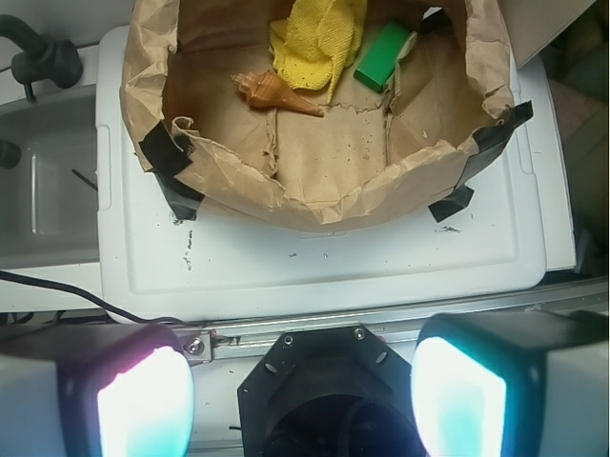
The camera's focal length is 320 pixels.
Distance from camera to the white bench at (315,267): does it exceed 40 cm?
no
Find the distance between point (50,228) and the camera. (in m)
0.368 m
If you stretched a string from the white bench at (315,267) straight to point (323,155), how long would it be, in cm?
10.3 cm
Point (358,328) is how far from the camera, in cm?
25.9 cm
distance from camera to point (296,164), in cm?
28.8 cm
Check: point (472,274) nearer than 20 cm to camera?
no
